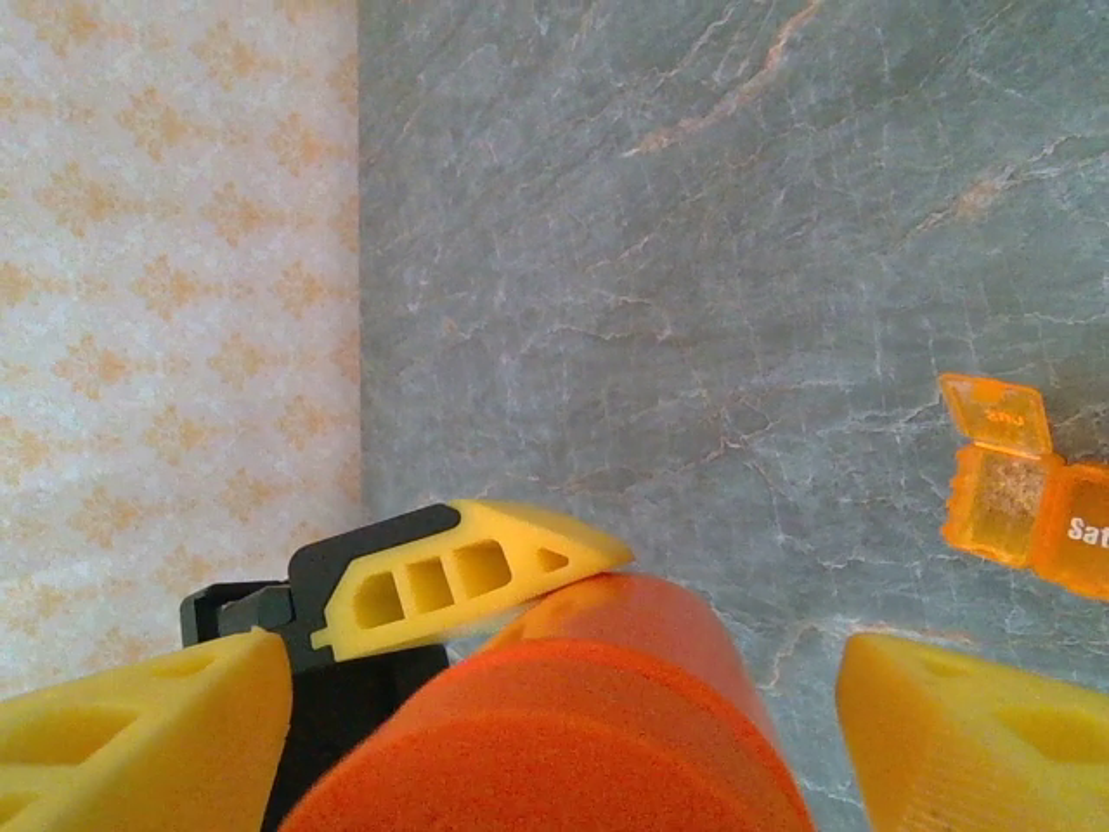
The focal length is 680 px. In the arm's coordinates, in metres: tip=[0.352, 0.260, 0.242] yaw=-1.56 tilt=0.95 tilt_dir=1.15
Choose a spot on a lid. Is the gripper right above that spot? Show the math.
Lid: at (1002, 415)
Spot straight below the gripper: (1053, 478)
Gap right in the image ≈ -0.009 m
Gap up in the image ≈ 0.021 m
Image right, in the arm's axes = (cos(yaw), sin(yaw)) = (cos(-1.56), sin(-1.56)) = (0.011, -1.000)
Image up, in the arm's axes = (-sin(yaw), cos(yaw)) = (1.000, 0.011)
Move = gap right × image right + gap up × image up = -0.009 × (0.011, -1.000) + 0.021 × (1.000, 0.011) = (0.021, 0.009) m
New position = tip + move = (0.352, 0.260) + (0.021, 0.009) = (0.373, 0.269) m
Distance to move = √(0.021² + 0.009²) = 0.023 m
Lined up (within 0.02 m)? 0.023 ≥ 0.02, so no
